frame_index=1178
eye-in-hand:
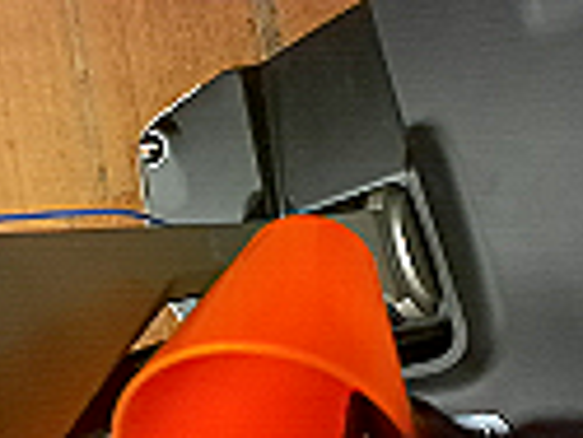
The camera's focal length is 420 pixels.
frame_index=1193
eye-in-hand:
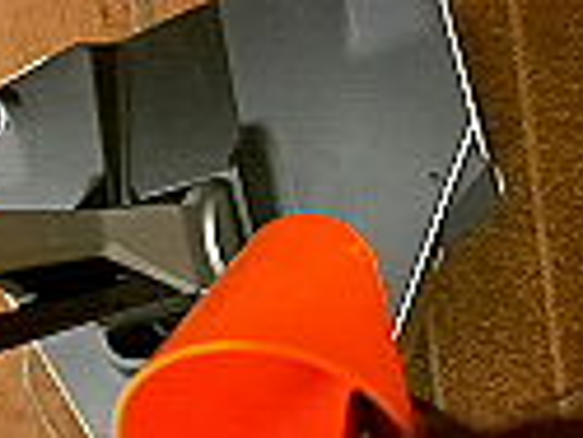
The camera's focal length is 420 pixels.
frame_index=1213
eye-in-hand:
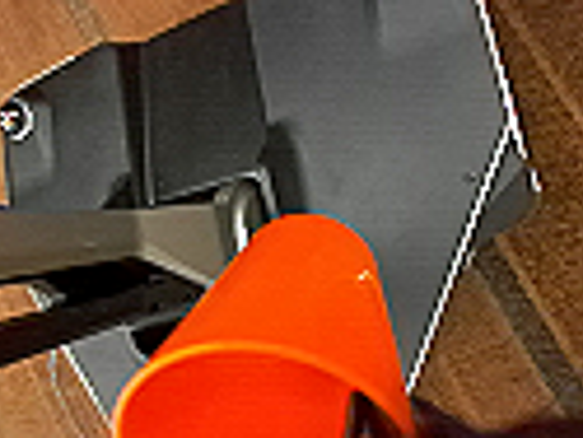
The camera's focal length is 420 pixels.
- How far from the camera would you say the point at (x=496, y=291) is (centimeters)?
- Maybe 64 cm.
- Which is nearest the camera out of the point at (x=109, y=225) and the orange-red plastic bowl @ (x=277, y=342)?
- The orange-red plastic bowl @ (x=277, y=342) sits closer.
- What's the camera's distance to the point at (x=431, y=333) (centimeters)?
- It's about 37 cm away.
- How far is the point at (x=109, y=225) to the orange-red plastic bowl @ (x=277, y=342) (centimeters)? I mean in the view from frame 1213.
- I'd say 20 cm.
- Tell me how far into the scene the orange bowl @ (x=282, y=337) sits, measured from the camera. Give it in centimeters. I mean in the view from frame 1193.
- Looks like 9 cm.
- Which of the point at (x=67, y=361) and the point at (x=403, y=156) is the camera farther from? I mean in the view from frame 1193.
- The point at (x=67, y=361) lies farther out.
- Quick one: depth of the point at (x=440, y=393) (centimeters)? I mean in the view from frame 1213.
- About 68 cm from the camera.
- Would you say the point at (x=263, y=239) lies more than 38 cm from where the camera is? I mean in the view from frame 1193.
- nope
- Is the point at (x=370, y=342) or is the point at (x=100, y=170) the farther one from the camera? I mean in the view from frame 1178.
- I think the point at (x=100, y=170).
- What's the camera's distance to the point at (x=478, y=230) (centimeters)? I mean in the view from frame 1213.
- The camera is 40 cm from the point at (x=478, y=230).
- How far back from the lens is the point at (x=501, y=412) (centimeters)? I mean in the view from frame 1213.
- Looks like 65 cm.
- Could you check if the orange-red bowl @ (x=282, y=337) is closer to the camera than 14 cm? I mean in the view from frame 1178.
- yep
